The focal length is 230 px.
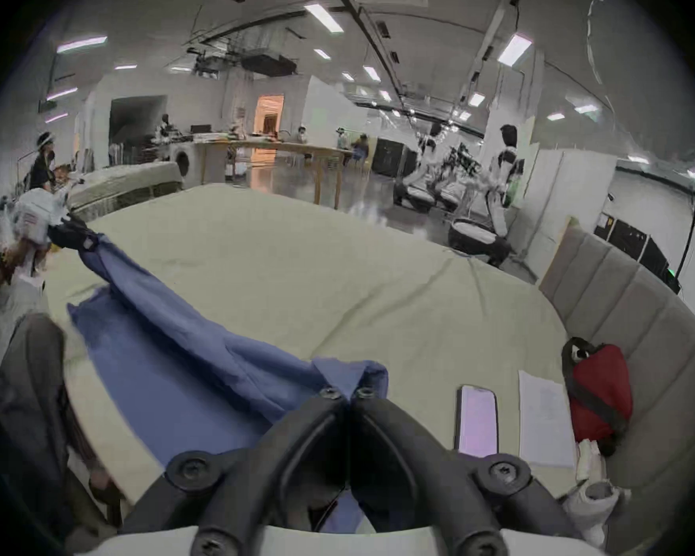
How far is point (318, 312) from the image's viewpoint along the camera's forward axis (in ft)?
1.426

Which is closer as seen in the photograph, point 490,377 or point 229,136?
point 490,377

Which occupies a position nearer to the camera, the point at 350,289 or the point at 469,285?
the point at 350,289

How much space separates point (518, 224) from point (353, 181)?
3.855 m

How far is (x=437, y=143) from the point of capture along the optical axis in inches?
117.92

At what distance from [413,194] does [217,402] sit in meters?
3.717

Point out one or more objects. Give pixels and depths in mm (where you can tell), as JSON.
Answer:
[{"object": "red bag", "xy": [601, 395]}, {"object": "padded grey headboard", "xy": [630, 310]}, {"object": "phone", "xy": [477, 419], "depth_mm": 268}]

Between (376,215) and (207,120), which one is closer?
(376,215)

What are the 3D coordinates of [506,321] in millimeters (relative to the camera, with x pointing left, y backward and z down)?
(-441, -514, 120)

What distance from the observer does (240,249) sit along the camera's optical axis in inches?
22.79

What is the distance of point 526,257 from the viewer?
2452mm

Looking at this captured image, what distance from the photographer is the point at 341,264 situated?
613 mm

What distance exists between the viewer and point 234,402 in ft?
0.617

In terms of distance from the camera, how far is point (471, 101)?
4.763 meters

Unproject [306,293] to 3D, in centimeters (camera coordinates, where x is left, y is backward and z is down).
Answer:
(8.8, -47.5, 3.3)

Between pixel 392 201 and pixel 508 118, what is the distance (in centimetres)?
383.1

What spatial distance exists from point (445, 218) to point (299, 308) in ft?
12.910

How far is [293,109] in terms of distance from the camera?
5.563m
